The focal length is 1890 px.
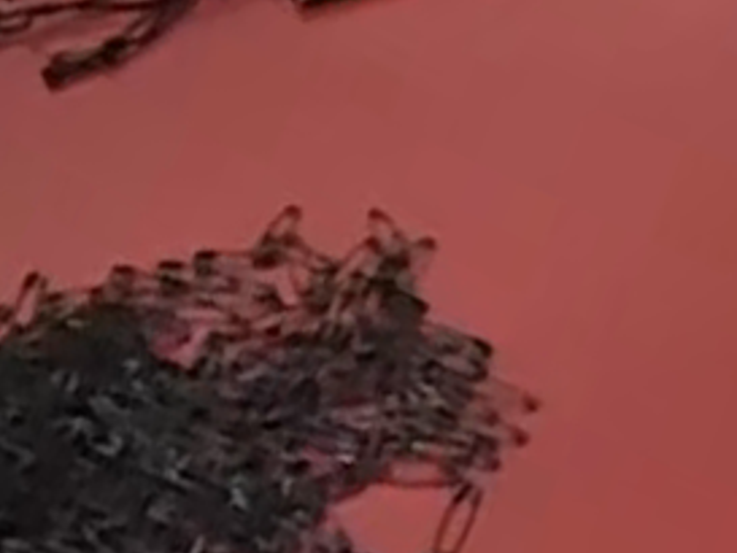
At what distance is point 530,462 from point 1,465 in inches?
3.95

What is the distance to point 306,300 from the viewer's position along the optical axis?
0.397 metres

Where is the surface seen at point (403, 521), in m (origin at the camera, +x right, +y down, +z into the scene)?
(0.006, 0.045, 0.353)

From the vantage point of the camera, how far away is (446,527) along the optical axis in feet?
1.154

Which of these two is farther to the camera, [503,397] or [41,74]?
[41,74]

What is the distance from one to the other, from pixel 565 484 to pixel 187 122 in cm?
13.5

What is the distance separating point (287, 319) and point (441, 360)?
34mm

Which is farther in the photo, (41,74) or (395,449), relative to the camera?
(41,74)

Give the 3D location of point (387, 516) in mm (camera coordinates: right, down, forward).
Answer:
(3, 44, 354)

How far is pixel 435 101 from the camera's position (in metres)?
0.442

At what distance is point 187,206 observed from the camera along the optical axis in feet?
1.374

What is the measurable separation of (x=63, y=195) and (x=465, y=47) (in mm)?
105

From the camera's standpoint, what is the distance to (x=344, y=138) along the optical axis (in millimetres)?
431

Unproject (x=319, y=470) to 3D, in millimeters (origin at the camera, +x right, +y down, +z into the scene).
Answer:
(-9, 37, 363)

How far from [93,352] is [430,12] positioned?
134 millimetres

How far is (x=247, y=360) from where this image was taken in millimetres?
385

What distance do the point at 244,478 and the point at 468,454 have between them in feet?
0.141

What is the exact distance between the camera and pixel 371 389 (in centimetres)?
37.6

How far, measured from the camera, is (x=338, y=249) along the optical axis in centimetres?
40.9

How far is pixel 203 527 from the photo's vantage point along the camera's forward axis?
0.352m
